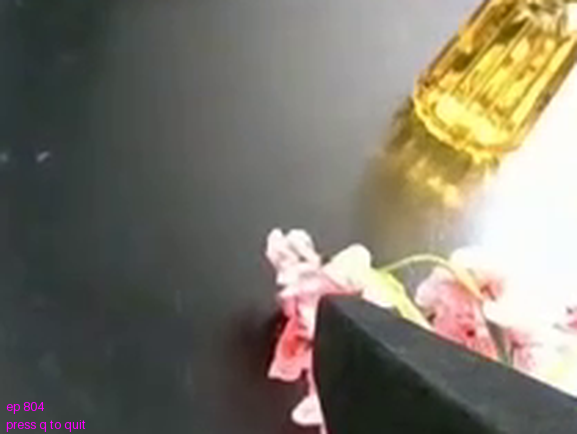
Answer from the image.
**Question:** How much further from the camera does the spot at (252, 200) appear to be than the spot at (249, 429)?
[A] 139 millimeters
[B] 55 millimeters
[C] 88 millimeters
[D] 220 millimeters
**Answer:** C

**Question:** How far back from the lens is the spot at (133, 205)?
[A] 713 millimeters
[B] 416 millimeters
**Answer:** B

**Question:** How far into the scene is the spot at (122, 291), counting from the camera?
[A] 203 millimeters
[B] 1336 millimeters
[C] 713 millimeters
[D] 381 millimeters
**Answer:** D

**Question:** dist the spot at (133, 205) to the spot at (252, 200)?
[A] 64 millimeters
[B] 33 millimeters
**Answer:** A

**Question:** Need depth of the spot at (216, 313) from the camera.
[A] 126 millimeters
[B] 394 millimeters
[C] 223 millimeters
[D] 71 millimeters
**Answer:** B

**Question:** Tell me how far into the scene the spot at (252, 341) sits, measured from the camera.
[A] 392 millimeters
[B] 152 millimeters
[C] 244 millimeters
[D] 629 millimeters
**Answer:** A

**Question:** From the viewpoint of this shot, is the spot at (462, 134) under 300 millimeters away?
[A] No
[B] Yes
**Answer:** A

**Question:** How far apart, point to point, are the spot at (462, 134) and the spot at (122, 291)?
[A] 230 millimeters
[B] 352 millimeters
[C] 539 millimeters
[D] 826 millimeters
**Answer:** A

